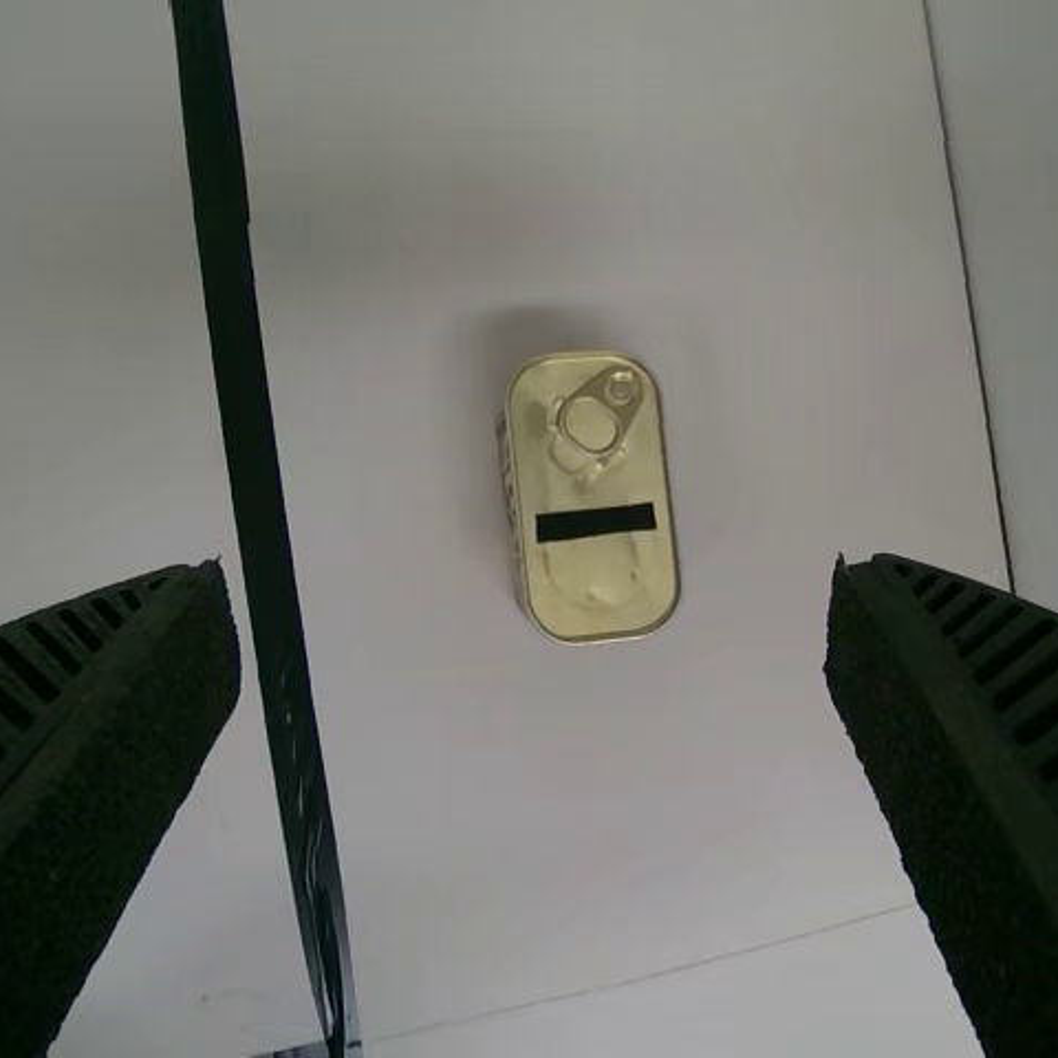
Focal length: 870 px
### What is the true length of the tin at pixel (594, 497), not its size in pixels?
~10 centimeters

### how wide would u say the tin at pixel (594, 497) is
~6 centimeters

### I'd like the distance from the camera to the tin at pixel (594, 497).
~30 centimeters

